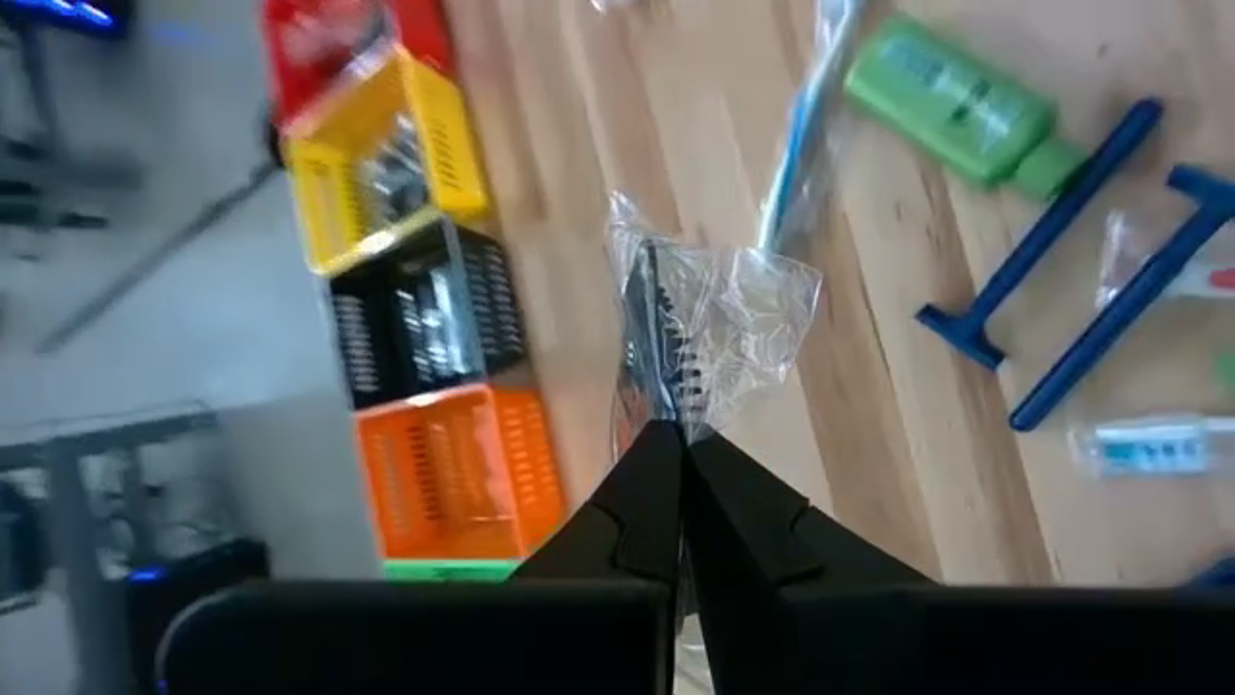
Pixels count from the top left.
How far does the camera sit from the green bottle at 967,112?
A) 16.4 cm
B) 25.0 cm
B)
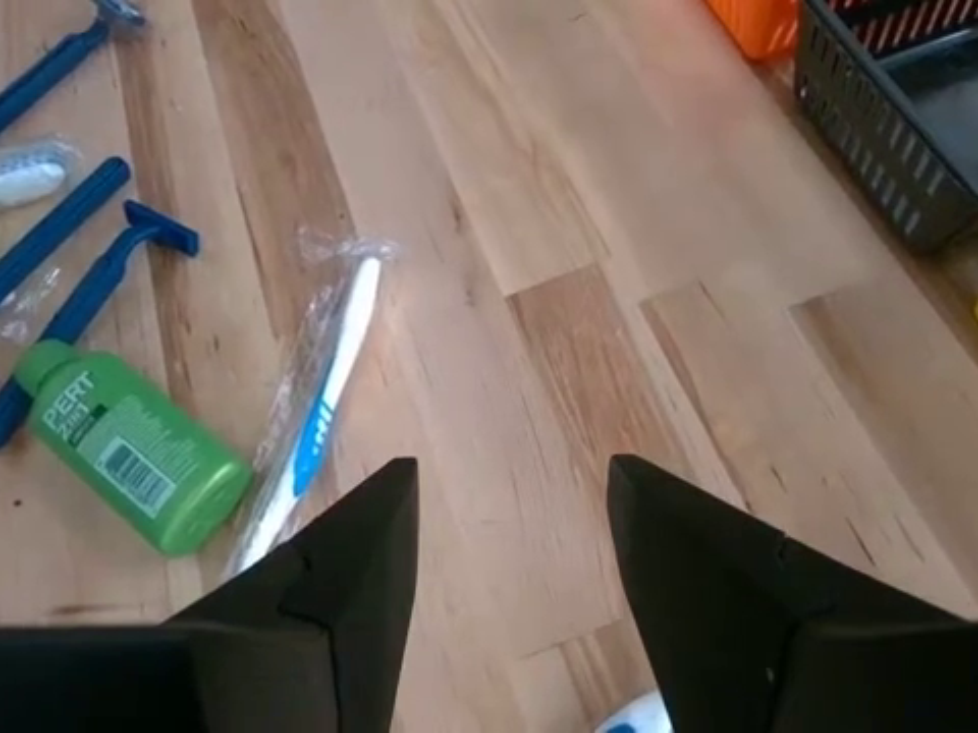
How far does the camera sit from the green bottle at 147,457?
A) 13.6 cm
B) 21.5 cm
B)
